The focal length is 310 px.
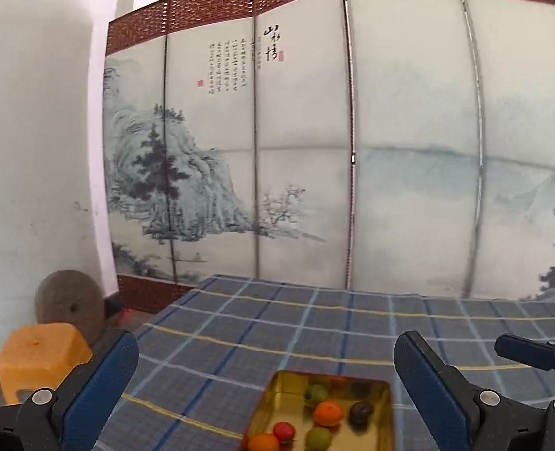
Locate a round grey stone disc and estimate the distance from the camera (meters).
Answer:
(68, 299), 1.361 meters

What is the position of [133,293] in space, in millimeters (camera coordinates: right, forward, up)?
(-913, 1749, -425)

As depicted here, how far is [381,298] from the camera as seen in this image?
2.537 ft

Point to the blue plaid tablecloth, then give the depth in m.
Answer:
(313, 327), 0.632 m

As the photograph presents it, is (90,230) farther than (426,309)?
Yes

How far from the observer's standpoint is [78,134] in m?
1.496

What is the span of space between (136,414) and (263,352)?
266 millimetres

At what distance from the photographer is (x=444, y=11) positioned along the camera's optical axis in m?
0.822

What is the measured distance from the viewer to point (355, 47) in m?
0.969

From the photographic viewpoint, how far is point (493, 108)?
2.802 ft

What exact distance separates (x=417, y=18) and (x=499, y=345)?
3.865 ft

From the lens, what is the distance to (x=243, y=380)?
0.459m

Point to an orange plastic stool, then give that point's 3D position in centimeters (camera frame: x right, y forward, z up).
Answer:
[39,351], at (-72.8, 66.1, -37.9)

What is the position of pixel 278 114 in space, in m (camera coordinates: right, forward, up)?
(0.009, 1.245, 0.478)

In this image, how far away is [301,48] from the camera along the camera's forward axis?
43.72 inches

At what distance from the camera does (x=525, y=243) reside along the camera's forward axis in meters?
0.864

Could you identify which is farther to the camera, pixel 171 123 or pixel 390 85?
pixel 171 123

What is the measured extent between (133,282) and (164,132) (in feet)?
3.088

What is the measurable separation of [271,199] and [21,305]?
1.437 metres

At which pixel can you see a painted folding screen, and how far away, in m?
(363, 130), 1.029 m

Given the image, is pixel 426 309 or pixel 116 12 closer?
pixel 426 309
